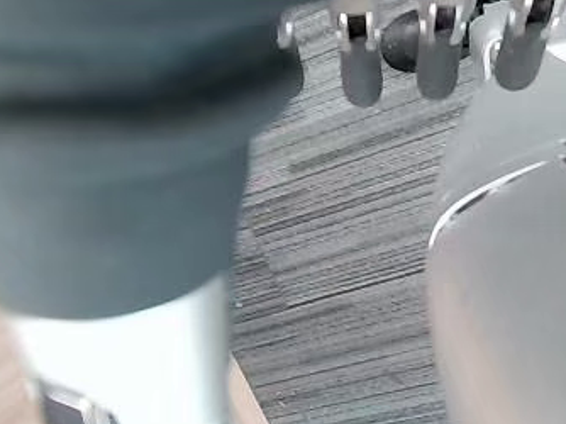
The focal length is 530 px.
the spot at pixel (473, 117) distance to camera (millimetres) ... 223
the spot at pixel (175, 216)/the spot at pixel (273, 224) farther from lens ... spot at pixel (273, 224)
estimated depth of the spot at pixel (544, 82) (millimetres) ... 213
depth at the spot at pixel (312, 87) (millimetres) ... 611
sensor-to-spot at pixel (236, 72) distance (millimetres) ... 65
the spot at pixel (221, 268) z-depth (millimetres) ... 85
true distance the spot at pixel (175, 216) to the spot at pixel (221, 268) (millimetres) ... 16
